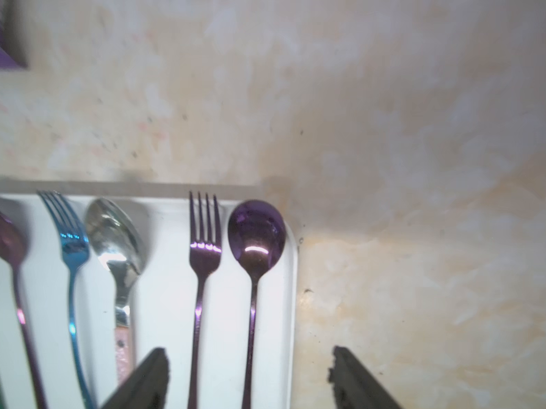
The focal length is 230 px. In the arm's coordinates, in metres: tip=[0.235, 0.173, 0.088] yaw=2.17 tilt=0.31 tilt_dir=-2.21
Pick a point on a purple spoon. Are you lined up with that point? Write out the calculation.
Purple spoon: at (256, 233)
Going straight down, the gripper lands at: (264, 277)
Gap right in the picture ≈ -0.005 m
Gap up in the picture ≈ 0.029 m
Picture right, in the arm's axes = (cos(yaw), sin(yaw)) = (cos(2.17), sin(2.17)) = (-0.564, 0.826)
Picture up, in the arm's axes = (-sin(yaw), cos(yaw)) = (-0.826, -0.564)
Move = gap right × picture right + gap up × picture up = -0.005 × (-0.564, 0.826) + 0.029 × (-0.826, -0.564) = (-0.021, -0.020) m
New position = tip + move = (0.235, 0.173) + (-0.021, -0.020) = (0.214, 0.153) m
Distance to move = √((-0.021)² + (-0.020)²) = 0.029 m
Lined up (within 0.02 m)? 0.029 ≥ 0.02, so no
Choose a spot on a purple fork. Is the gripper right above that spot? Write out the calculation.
Purple fork: at (204, 250)
Going straight down, the gripper lands at: (264, 277)
Gap right in the picture ≈ -0.044 m
Gap up in the picture ≈ 0.012 m
Picture right, in the arm's axes = (cos(yaw), sin(yaw)) = (cos(2.17), sin(2.17)) = (-0.564, 0.826)
Picture up, in the arm's axes = (-sin(yaw), cos(yaw)) = (-0.826, -0.564)
Move = gap right × picture right + gap up × picture up = -0.044 × (-0.564, 0.826) + 0.012 × (-0.826, -0.564) = (0.015, -0.043) m
New position = tip + move = (0.235, 0.173) + (0.015, -0.043) = (0.250, 0.130) m
Distance to move = √(0.015² + (-0.043)²) = 0.046 m
Lined up (within 0.02 m)? 0.046 ≥ 0.02, so no
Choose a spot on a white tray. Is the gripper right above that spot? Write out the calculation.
White tray: at (163, 287)
Going straight down, the gripper lands at: (264, 277)
Gap right in the picture ≈ -0.079 m
Gap up in the picture ≈ -0.018 m
Picture right, in the arm's axes = (cos(yaw), sin(yaw)) = (cos(2.17), sin(2.17)) = (-0.564, 0.826)
Picture up, in the arm's axes = (-sin(yaw), cos(yaw)) = (-0.826, -0.564)
Move = gap right × picture right + gap up × picture up = -0.079 × (-0.564, 0.826) + (-0.018) × (-0.826, -0.564) = (0.059, -0.055) m
New position = tip + move = (0.235, 0.173) + (0.059, -0.055) = (0.294, 0.118) m
Distance to move = √(0.059² + (-0.055)²) = 0.081 m
Lined up (within 0.02 m)? 0.081 ≥ 0.02, so no
